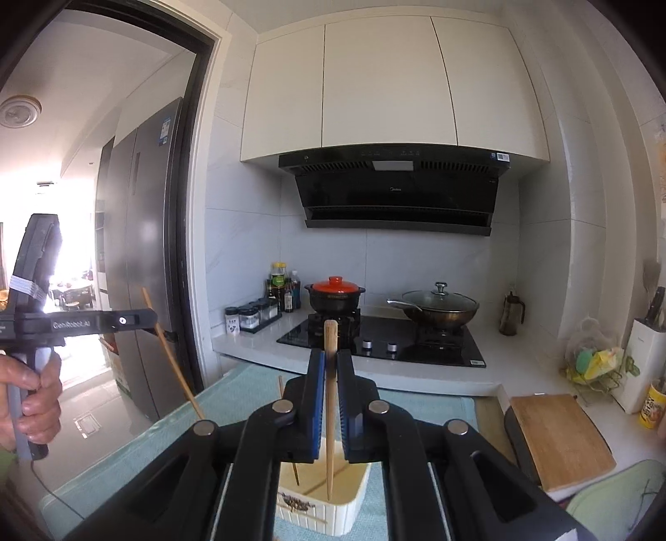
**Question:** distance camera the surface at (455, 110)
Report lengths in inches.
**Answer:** 26.0

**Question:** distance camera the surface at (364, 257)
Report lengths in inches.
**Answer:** 49.4

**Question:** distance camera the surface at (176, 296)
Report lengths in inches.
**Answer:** 33.5

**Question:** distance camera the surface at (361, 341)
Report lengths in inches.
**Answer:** 37.1

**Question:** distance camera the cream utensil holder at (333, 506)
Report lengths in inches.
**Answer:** 9.5

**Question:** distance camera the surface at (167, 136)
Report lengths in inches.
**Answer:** 30.8

